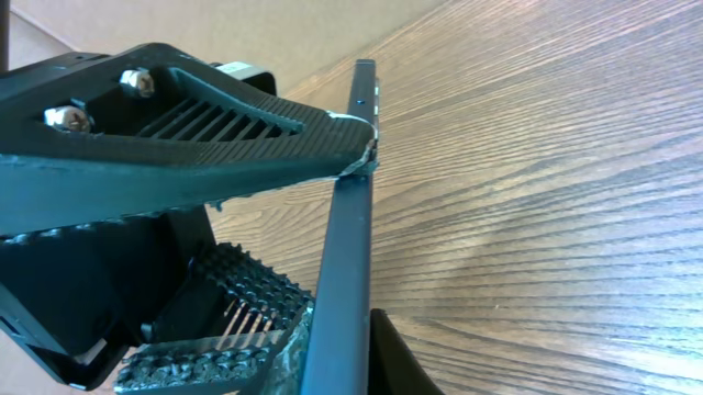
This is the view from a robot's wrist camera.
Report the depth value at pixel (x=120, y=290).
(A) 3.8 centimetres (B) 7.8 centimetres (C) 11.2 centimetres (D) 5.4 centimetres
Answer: (C) 11.2 centimetres
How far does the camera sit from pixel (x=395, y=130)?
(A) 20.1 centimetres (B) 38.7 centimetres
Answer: (B) 38.7 centimetres
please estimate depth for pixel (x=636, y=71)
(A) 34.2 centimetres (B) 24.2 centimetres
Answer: (B) 24.2 centimetres
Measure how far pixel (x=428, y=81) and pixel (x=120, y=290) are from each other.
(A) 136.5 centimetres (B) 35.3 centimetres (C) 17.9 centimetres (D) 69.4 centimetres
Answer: (B) 35.3 centimetres
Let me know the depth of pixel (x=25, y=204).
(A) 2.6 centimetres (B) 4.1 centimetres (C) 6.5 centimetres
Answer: (C) 6.5 centimetres
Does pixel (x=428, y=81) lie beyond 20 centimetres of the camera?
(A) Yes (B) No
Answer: (A) Yes
